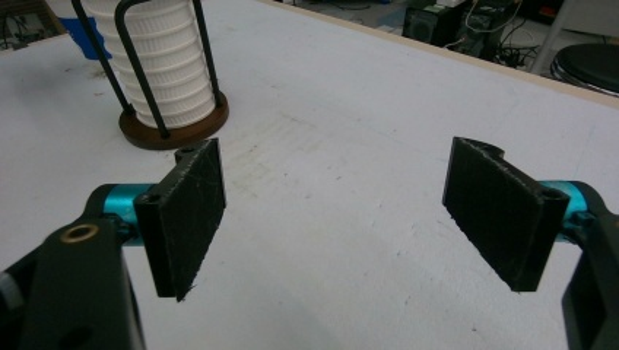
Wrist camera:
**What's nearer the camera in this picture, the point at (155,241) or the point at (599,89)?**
point at (155,241)

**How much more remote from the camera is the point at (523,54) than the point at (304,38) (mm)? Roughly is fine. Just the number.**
1339

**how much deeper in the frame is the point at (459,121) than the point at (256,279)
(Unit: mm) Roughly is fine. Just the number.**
119

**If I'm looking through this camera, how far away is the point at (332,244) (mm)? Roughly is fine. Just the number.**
217

